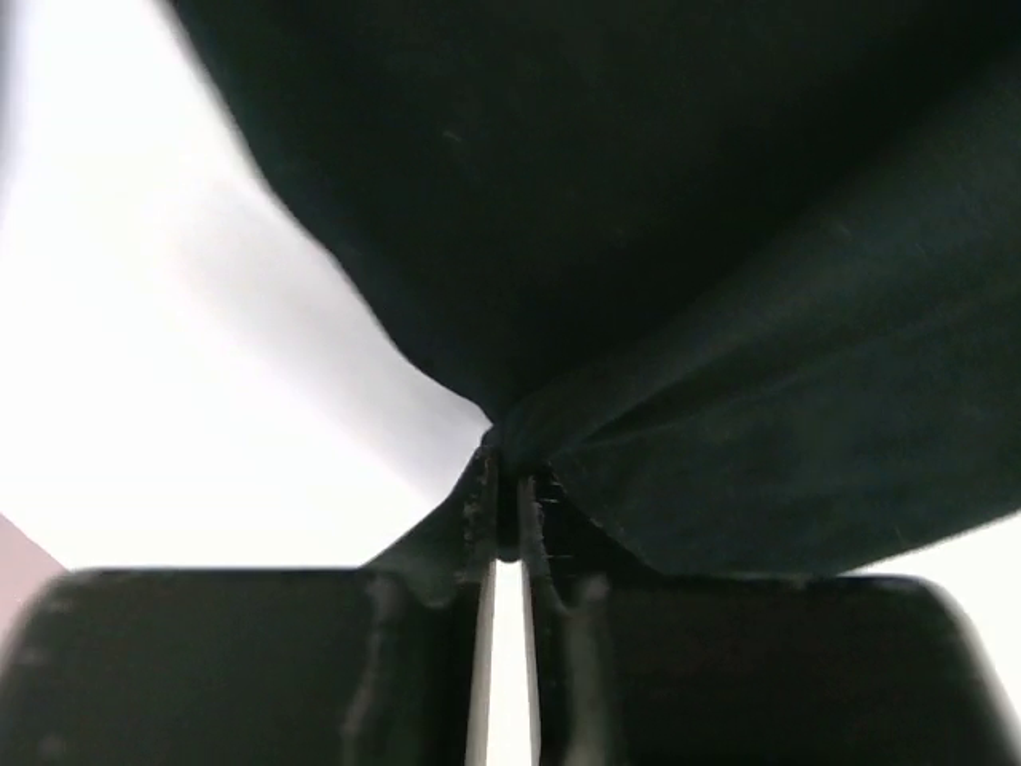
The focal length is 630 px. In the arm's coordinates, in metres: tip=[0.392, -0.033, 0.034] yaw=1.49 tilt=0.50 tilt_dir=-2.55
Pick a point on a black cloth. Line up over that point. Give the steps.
Black cloth: pixel (704, 240)
Going straight down, the gripper lands at: (530, 424)
Gap right in the picture ≈ 0.037 m
Gap up in the picture ≈ 0.049 m
Picture right, in the arm's axes = (cos(yaw), sin(yaw)) = (cos(1.49), sin(1.49)) = (0.081, 0.997)
Picture up, in the arm's axes = (-sin(yaw), cos(yaw)) = (-0.997, 0.081)
Move = gap right × picture right + gap up × picture up = 0.037 × (0.081, 0.997) + 0.049 × (-0.997, 0.081) = (-0.046, 0.041) m
Goal = tip + move = (0.392, -0.033) + (-0.046, 0.041) = (0.346, 0.008) m
Distance to move = √((-0.046)² + 0.041²) = 0.062 m
Already lined up (within 0.02 m)? 0.062 ≥ 0.02, so no
